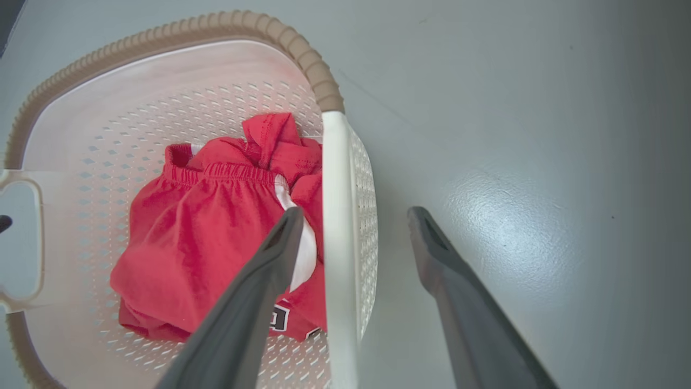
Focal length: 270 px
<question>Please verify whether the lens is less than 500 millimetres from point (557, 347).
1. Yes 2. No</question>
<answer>1. Yes</answer>
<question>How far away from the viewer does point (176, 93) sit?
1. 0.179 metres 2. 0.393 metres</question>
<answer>1. 0.179 metres</answer>
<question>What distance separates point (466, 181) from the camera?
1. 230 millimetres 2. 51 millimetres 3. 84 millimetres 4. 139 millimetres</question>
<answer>1. 230 millimetres</answer>
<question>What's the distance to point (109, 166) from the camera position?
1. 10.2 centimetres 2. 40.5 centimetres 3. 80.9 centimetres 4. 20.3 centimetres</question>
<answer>4. 20.3 centimetres</answer>
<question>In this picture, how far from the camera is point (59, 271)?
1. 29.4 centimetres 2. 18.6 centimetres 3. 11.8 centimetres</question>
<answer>2. 18.6 centimetres</answer>
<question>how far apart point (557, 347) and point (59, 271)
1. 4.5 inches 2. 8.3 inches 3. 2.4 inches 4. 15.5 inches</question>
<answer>4. 15.5 inches</answer>
